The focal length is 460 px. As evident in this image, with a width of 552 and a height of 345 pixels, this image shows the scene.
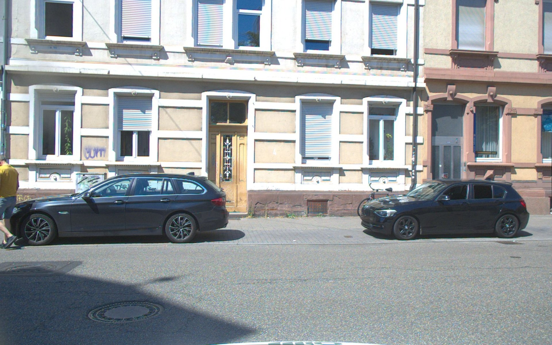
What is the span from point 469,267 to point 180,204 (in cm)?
602

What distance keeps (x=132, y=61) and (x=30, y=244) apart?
6.99 meters

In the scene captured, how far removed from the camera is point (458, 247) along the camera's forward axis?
32.4ft

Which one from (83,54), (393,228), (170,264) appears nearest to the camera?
(170,264)

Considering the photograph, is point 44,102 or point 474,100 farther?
point 474,100

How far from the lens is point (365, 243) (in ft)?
35.4

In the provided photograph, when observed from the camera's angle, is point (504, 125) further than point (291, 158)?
Yes

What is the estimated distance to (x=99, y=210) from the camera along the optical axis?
9933mm

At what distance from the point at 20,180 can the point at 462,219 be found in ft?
33.3

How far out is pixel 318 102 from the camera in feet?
52.2

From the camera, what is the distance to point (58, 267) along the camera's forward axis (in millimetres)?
7450

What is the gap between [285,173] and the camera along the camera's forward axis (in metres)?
15.6

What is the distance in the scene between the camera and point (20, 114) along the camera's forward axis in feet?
46.9

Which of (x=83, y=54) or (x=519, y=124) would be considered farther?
(x=519, y=124)

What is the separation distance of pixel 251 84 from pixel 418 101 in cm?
585

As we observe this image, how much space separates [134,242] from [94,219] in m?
0.99

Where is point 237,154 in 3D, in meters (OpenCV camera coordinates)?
(-1.46, -0.49, 15.56)

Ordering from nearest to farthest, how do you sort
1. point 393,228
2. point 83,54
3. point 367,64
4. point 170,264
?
point 170,264, point 393,228, point 83,54, point 367,64

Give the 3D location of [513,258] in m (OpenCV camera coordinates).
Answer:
(4.21, 1.53, 8.40)

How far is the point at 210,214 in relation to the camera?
1042 centimetres

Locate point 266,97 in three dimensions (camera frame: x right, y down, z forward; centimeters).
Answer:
(-45, -229, 1548)

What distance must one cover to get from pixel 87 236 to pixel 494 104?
14224 millimetres

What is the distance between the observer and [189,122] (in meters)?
15.1
